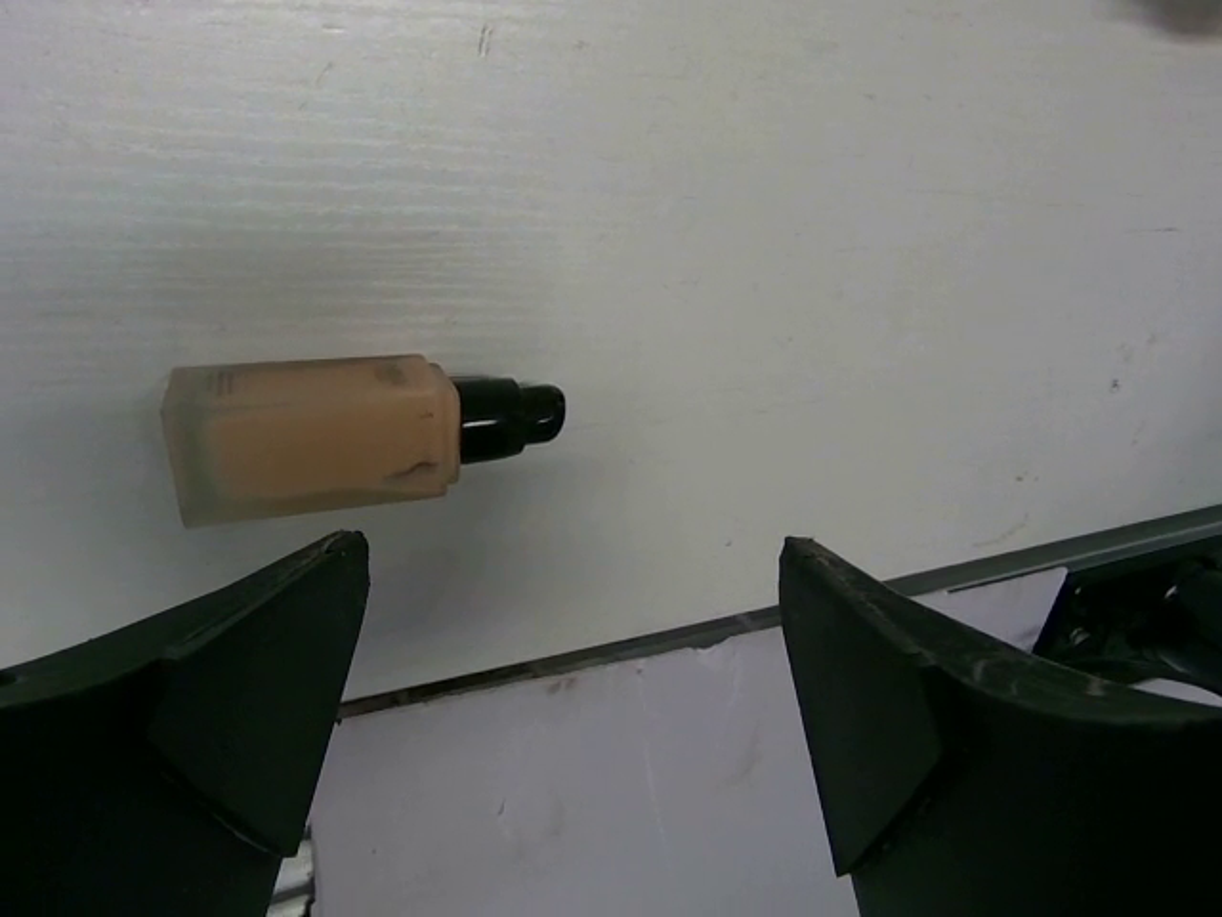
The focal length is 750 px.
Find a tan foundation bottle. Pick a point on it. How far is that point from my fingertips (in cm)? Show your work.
Where the fingertips would meet: at (569, 550), depth: about 14.9 cm
Tan foundation bottle: at (316, 434), depth: about 18.3 cm
Ahead = object depth - fingertip depth = 18.3 - 14.9 = 3.4 cm
Right of the fingertips: about -6.3 cm
Down from the fingertips: about -2.4 cm
Distance = sqrt(ahead^2 + right^2 + down^2) = sqrt(3.4^2 + (-6.3)^2 + (-2.4)^2) = 7.6 cm
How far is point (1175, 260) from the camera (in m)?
0.33
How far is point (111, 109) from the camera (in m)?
0.16
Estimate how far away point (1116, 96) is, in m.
0.27
